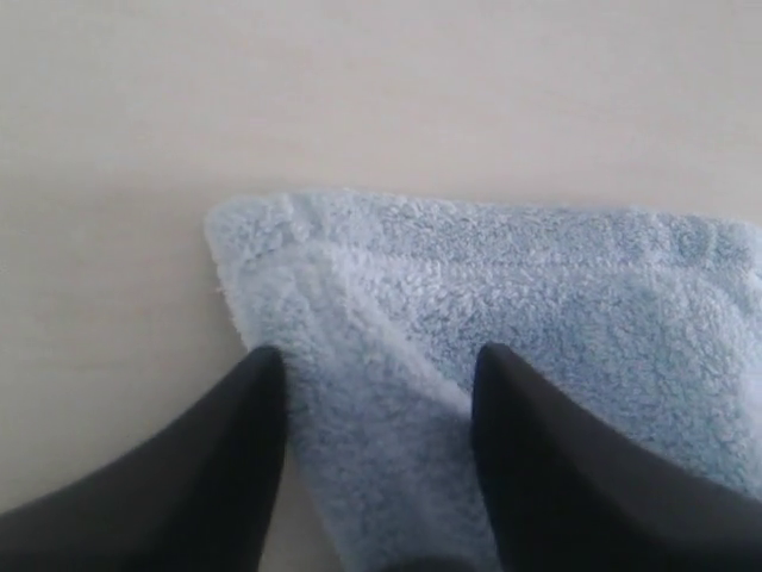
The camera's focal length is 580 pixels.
- How should the TCP move, along its own three axes, to reach the towel at 379,292?
- 0.002 metres left; 0.016 metres up; 0.025 metres forward
